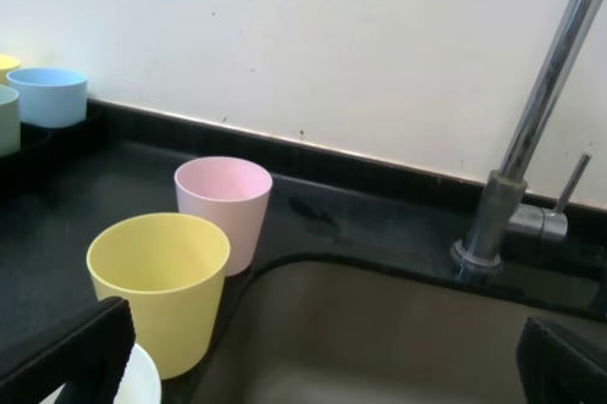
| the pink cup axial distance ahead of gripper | 18.2cm. |
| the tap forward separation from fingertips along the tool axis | 26.7cm. |
